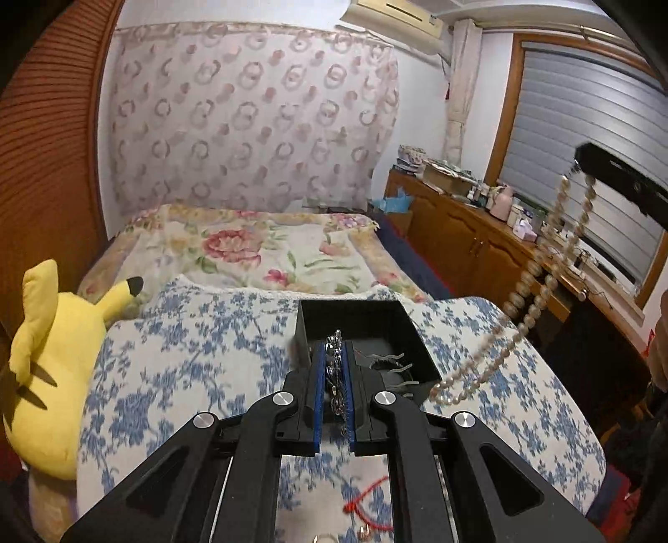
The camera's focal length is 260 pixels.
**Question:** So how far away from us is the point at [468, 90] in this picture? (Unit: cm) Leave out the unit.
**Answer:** 146.1

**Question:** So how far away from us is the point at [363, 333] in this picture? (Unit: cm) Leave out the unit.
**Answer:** 33.0

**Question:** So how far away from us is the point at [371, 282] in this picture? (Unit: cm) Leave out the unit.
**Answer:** 95.7

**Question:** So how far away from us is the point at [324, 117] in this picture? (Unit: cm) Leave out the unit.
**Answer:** 167.7

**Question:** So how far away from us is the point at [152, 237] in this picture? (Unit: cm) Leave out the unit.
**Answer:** 87.1

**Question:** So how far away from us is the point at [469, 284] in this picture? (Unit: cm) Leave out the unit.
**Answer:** 146.8

